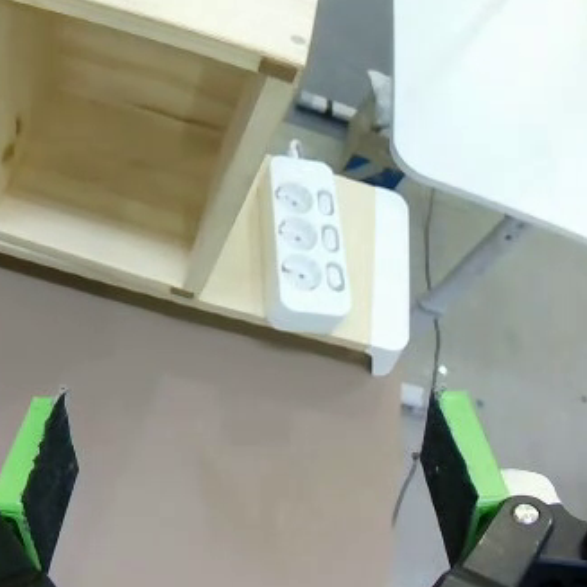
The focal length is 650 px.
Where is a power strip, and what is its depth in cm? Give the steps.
Pixel: (307, 239)
Endpoints: (265, 244), (344, 243)
Size in pixels = sqrt((344 - 265)^2 + (244 - 243)^2) = 79 px
Physical size: about 7.5 cm
Distance from the camera = focal length * physical size / size in pixels = 650 * 7.5 / 79 = 61.7 cm
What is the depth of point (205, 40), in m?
0.34
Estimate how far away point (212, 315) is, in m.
0.63
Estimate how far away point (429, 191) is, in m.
2.17
